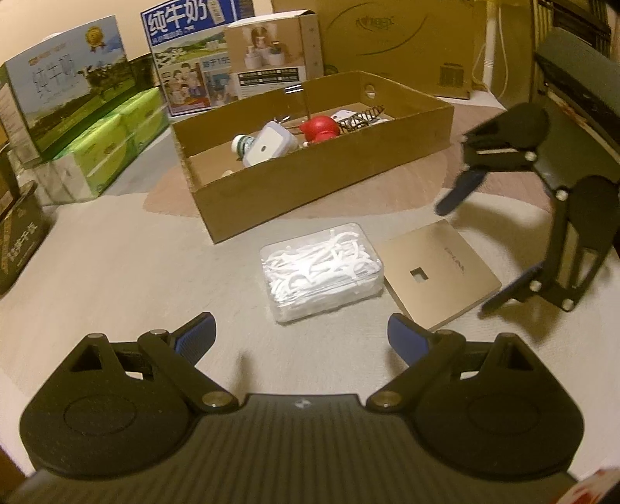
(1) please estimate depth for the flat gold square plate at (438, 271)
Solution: Around 8.1 inches.
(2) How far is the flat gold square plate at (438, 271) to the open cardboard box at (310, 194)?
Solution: Around 5.6 inches.
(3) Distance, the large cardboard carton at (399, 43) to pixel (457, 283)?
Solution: Around 18.8 inches.
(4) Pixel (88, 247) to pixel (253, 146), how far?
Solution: Around 9.7 inches.
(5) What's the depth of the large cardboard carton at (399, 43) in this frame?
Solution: Around 16.8 inches.
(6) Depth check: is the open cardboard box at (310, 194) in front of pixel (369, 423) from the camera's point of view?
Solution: No.
